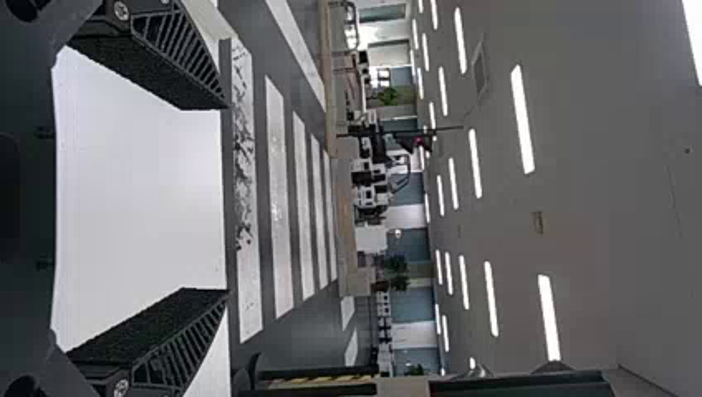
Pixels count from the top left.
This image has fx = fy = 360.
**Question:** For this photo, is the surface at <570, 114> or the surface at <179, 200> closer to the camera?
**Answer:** surface at <179, 200>

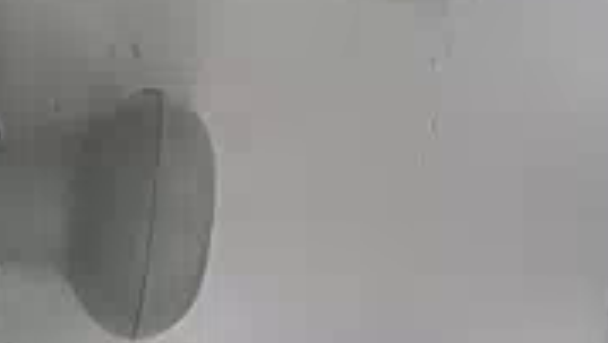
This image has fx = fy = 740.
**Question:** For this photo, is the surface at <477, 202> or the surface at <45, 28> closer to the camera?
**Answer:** surface at <45, 28>

